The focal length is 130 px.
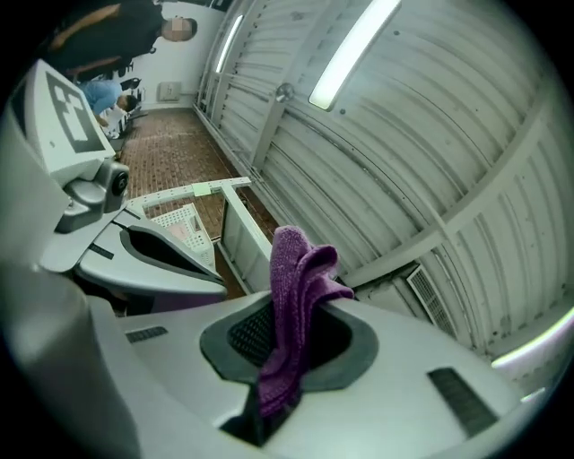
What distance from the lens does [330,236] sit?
1495mm

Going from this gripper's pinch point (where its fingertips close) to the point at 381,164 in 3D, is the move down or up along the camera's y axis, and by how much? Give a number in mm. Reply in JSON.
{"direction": "up", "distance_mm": 561}

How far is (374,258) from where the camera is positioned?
3.971 feet

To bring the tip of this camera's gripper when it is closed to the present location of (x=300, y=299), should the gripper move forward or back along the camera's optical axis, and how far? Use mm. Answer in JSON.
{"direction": "back", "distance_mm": 28}

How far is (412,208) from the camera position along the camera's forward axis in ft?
2.828

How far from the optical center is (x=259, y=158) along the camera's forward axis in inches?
69.12

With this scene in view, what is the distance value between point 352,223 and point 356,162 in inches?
22.63

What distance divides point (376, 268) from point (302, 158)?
4.393ft

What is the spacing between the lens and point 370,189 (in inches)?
41.63

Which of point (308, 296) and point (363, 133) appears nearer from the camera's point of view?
point (308, 296)

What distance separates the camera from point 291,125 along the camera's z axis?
53.40 inches

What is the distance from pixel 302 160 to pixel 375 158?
0.771 metres

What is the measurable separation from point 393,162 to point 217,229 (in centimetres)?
160.2

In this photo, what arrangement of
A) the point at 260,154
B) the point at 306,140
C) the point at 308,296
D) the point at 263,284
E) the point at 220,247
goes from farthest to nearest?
the point at 260,154
the point at 306,140
the point at 220,247
the point at 263,284
the point at 308,296

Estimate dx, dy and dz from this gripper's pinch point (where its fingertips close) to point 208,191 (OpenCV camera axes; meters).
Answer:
(-0.380, -0.219, 0.453)

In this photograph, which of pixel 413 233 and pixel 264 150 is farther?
pixel 264 150

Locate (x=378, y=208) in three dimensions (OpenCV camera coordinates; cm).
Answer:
(75.2, -16.3, 106.4)

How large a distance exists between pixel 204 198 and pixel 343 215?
4.760 ft

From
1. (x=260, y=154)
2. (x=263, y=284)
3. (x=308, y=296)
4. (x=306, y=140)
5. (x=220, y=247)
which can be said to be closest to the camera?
(x=308, y=296)

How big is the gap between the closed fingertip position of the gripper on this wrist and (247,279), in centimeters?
88.8

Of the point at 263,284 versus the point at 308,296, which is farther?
the point at 263,284

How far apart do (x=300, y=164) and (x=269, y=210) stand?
2.083 ft

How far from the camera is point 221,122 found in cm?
238.9

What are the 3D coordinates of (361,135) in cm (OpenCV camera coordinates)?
(58.9, -77.1, 94.0)

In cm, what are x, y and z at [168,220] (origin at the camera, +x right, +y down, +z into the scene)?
(-47.0, -2.7, 40.8)

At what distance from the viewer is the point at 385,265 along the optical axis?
0.956 m

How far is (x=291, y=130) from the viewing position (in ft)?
4.543
